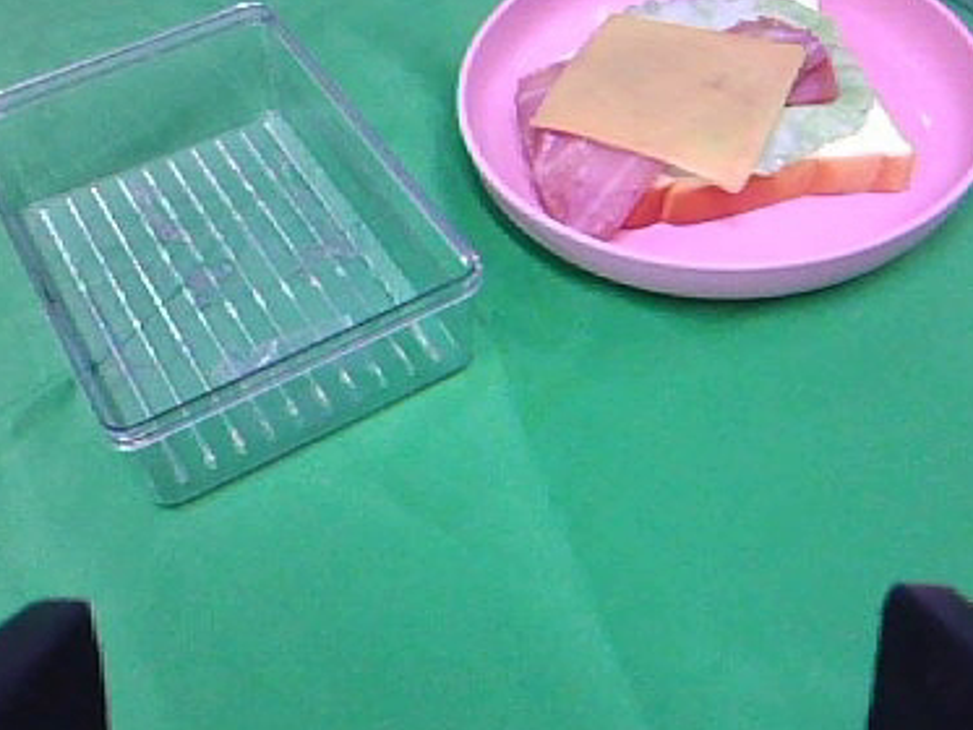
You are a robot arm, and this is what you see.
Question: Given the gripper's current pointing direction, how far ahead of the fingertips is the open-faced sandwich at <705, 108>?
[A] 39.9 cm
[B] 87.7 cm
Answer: [A]

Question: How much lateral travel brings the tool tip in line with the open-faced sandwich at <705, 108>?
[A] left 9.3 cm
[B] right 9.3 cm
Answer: [B]

